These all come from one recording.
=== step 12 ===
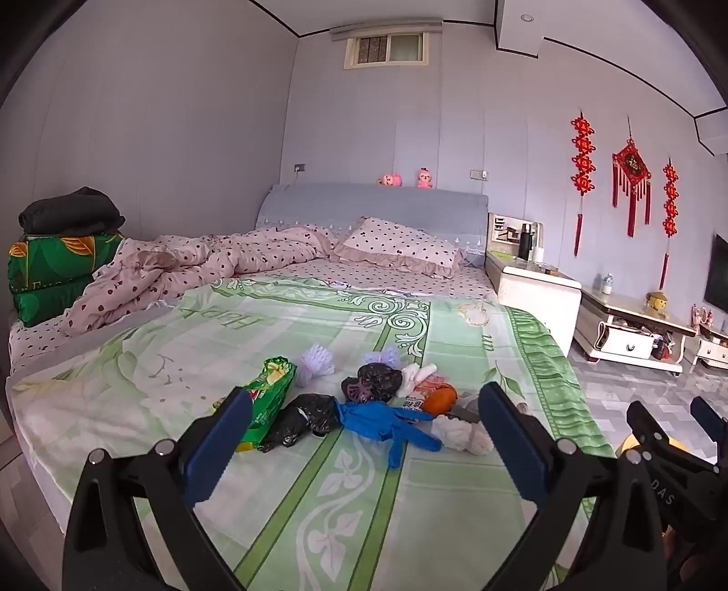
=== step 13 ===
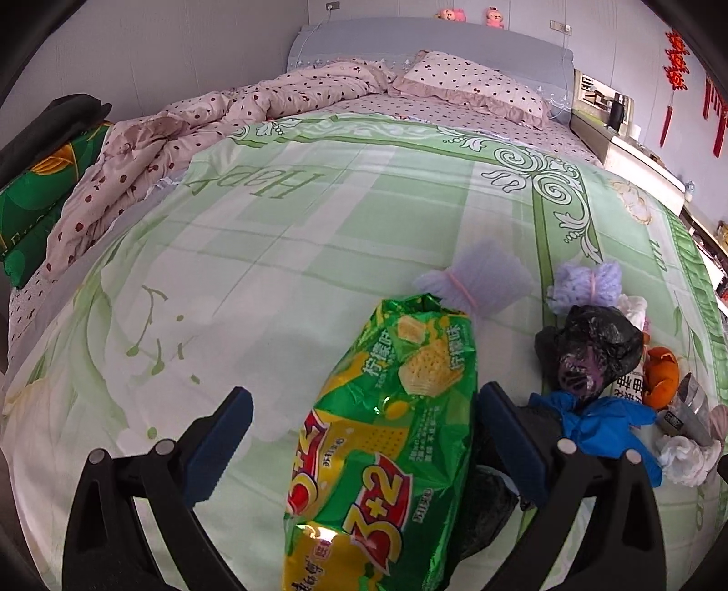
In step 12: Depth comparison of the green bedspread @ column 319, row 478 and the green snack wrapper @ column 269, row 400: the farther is the green snack wrapper.
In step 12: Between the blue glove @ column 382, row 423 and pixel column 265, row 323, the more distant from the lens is pixel column 265, row 323.
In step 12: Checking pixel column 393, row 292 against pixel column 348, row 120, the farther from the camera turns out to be pixel column 348, row 120.
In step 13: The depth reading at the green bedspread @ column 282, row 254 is 0.260 meters.
